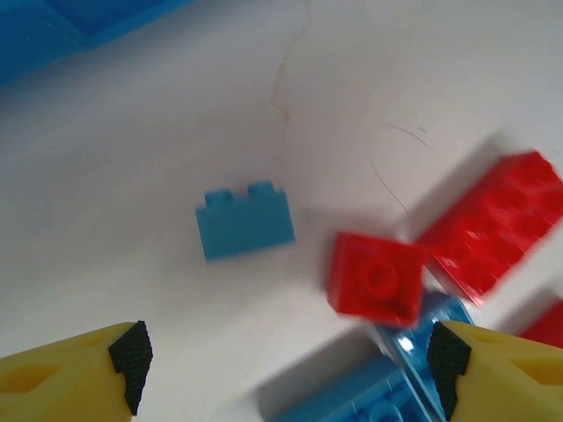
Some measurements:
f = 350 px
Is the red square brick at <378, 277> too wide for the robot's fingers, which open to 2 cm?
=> Yep.
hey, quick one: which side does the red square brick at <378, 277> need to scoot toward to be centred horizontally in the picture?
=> left
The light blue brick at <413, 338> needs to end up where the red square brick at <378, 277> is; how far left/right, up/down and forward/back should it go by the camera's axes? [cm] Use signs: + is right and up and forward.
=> [-1.5, 2.5, -0.4]
